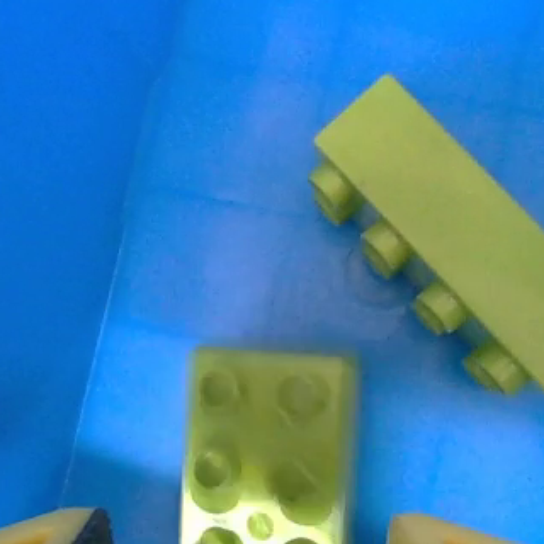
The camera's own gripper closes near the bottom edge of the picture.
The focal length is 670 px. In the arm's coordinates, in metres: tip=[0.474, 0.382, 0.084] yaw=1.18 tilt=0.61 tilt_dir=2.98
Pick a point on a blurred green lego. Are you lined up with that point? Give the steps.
Blurred green lego: at (266, 515)
Where the gripper would land if lowered straight down: (271, 503)
Gap right in the picture ≈ -0.001 m
Gap up in the picture ≈ -0.003 m
Picture right, in the arm's axes = (cos(yaw), sin(yaw)) = (cos(1.18), sin(1.18)) = (0.381, 0.925)
Picture up, in the arm's axes = (-sin(yaw), cos(yaw)) = (-0.925, 0.381)
Move = gap right × picture right + gap up × picture up = -0.001 × (0.381, 0.925) + (-0.003) × (-0.925, 0.381) = (0.002, -0.002) m
New position = tip + move = (0.474, 0.382) + (0.002, -0.002) = (0.476, 0.380) m
Distance to move = √(0.002² + (-0.002)²) = 0.003 m
Lined up (within 0.02 m)? 0.003 < 0.02, so yes
